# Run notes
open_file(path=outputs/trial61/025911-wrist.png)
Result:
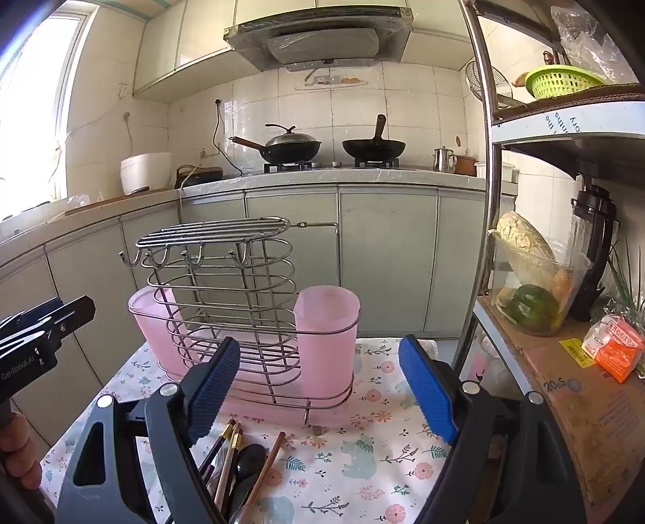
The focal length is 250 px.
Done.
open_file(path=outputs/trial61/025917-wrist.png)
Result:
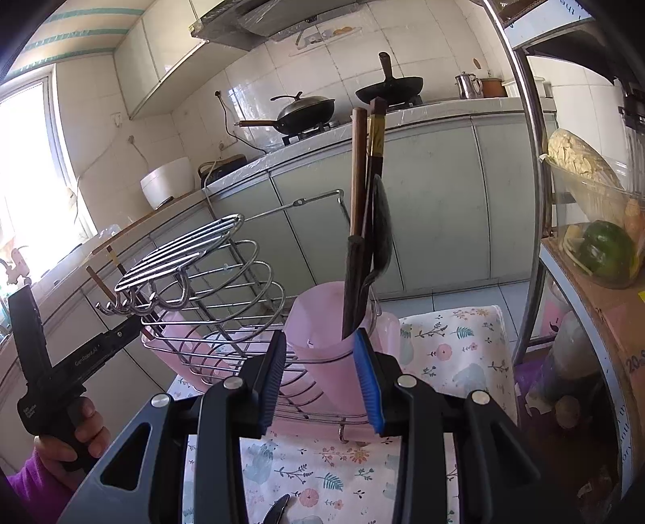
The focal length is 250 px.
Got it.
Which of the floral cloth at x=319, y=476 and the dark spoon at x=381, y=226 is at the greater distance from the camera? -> floral cloth
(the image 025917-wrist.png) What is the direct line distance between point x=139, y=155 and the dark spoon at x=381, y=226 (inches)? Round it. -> 70
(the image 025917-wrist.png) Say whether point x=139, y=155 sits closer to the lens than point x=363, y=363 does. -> No.
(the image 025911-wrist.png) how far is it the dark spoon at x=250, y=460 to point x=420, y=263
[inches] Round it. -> 37
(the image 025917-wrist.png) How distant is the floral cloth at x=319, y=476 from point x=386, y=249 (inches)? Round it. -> 9
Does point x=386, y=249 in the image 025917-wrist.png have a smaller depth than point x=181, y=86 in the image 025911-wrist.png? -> Yes.
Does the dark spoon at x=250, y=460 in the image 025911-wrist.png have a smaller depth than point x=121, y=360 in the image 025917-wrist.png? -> Yes.
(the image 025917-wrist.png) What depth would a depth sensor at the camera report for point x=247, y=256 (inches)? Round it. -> 47
